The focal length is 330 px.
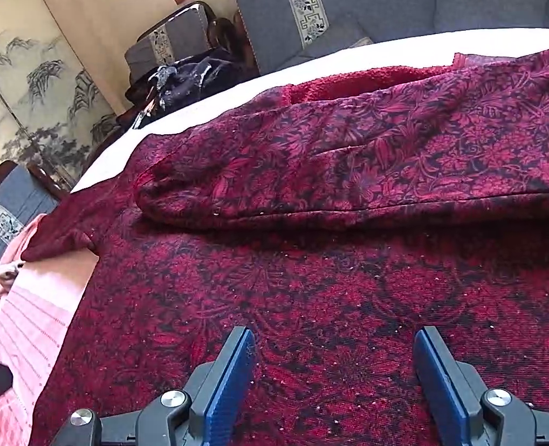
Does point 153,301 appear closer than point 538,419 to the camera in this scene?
No

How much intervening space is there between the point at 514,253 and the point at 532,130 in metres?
0.078

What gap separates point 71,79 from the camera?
1511mm

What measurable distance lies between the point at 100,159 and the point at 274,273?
0.627m

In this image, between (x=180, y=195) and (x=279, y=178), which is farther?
(x=180, y=195)

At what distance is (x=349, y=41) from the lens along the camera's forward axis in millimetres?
978

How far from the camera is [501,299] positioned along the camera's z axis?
100 millimetres

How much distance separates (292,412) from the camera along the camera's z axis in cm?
10.4

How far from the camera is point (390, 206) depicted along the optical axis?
148 millimetres

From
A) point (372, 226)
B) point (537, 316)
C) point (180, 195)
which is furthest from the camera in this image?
point (180, 195)

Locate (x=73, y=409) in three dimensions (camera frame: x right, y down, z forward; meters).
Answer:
(-0.131, 0.109, 0.154)

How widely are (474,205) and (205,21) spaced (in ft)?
4.760

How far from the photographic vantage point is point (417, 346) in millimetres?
95

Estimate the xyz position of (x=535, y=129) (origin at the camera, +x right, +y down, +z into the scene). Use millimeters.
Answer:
(134, -53, 131)

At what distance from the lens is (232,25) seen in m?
1.277

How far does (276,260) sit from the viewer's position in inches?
6.51

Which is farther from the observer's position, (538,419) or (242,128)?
(242,128)

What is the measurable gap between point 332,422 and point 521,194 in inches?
4.57

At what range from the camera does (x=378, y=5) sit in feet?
2.896

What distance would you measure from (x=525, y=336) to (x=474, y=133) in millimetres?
116

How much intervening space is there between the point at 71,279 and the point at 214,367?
30.4 centimetres

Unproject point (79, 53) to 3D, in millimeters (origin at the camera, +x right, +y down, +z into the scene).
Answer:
(-1172, -978, 1500)

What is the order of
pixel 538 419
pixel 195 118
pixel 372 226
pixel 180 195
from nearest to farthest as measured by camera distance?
pixel 538 419 < pixel 372 226 < pixel 180 195 < pixel 195 118
